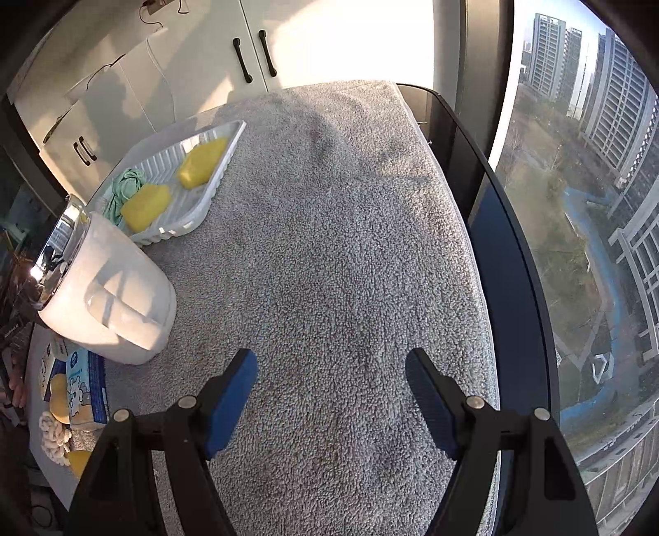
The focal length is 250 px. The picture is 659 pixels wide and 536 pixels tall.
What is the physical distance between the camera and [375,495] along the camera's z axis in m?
0.099

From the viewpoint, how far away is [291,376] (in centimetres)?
13.8

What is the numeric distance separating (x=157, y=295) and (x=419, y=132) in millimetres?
315

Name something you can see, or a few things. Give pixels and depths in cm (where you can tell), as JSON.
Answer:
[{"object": "white ribbed tray", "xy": [163, 159], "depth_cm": 28.8}, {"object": "white mug", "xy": [111, 301]}, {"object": "grey towel", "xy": [330, 248], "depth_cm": 17.8}, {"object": "crumpled green cloth", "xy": [124, 188], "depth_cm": 24.0}, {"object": "window", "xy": [597, 206]}]

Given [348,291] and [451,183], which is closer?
[348,291]

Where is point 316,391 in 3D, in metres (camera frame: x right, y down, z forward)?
(-0.008, 0.058, 0.131)

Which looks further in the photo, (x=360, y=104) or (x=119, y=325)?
(x=360, y=104)

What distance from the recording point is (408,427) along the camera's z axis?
0.380 ft

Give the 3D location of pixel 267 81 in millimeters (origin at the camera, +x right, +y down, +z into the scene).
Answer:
(-150, -486, 438)

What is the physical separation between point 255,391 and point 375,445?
0.076 m

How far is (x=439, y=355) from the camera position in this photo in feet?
0.433

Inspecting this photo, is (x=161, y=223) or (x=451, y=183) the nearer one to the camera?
(x=451, y=183)

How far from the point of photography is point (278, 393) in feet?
0.439

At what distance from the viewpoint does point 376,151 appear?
0.232 m

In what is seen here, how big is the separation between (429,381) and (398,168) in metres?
0.194

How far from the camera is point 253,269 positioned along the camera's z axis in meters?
0.180

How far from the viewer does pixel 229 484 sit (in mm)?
109

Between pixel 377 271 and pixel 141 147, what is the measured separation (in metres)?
0.654
